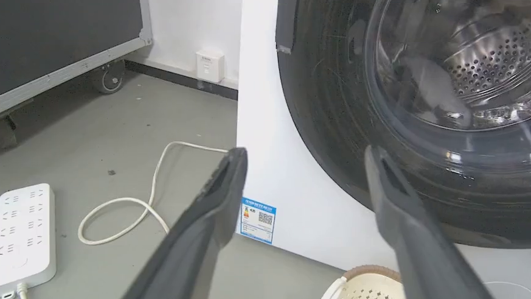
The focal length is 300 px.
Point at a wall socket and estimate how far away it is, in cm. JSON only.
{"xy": [210, 59], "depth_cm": 104.2}
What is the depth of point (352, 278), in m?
0.437
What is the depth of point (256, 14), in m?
0.356
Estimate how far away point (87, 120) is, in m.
0.903
